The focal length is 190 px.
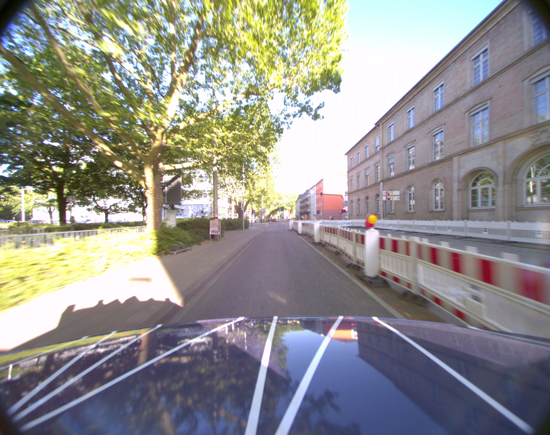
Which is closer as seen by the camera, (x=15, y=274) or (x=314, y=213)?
(x=15, y=274)

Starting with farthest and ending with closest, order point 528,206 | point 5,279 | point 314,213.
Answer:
1. point 314,213
2. point 528,206
3. point 5,279

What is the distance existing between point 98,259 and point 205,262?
2.84 metres

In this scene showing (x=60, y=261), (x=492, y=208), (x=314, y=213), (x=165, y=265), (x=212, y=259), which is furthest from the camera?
(x=314, y=213)

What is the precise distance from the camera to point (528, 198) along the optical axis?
1078 centimetres

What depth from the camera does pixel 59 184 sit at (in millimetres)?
13932

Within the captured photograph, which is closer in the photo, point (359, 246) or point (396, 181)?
point (359, 246)

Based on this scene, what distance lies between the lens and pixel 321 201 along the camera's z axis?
2248 inches

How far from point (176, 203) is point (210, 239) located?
2919mm

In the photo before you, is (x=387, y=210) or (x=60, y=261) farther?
(x=387, y=210)

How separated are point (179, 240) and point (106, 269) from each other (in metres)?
3.28

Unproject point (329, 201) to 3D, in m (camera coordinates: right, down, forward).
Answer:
(14.79, -5.13, 53.77)

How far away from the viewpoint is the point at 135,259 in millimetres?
5811

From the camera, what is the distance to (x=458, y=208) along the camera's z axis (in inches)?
565

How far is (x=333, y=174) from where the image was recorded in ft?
185

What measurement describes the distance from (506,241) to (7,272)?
17.3 m

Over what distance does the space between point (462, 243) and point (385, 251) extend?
1100 centimetres

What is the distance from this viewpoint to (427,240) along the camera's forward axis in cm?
1305

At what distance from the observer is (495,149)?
470 inches

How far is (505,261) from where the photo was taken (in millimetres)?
6808

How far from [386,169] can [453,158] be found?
9.17 metres

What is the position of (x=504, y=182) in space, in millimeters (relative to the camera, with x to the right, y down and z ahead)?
(13495, -2188, 11409)

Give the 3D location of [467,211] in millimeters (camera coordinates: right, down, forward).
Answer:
(13876, -579, 14014)
